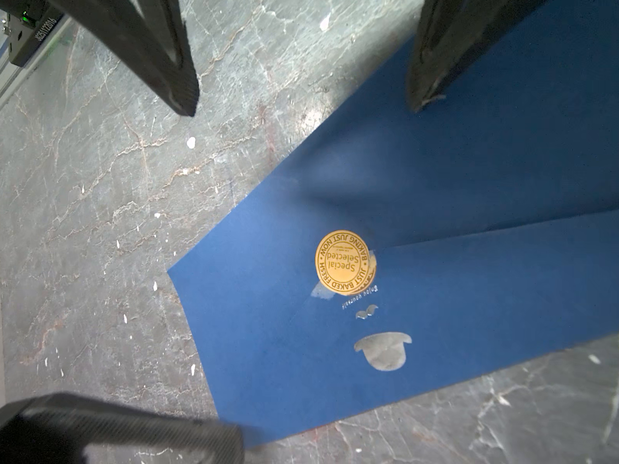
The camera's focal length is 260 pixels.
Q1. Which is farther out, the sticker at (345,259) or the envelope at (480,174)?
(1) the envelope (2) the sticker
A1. 2

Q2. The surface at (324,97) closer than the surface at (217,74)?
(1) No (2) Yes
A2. 2

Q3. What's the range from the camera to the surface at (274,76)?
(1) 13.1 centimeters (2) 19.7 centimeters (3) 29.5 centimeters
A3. 1

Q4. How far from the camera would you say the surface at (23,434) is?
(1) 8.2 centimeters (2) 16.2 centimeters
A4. 1

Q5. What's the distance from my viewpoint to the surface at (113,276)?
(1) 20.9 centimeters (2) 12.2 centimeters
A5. 1

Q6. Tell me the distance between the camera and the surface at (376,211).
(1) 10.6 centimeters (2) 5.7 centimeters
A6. 1

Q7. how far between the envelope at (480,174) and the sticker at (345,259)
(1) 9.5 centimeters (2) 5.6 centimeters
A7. 2

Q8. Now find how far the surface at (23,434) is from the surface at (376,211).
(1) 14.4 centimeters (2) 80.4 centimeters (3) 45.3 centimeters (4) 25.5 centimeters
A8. 1

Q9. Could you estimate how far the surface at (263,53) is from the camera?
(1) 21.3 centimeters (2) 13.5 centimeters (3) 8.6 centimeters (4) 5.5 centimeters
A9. 2

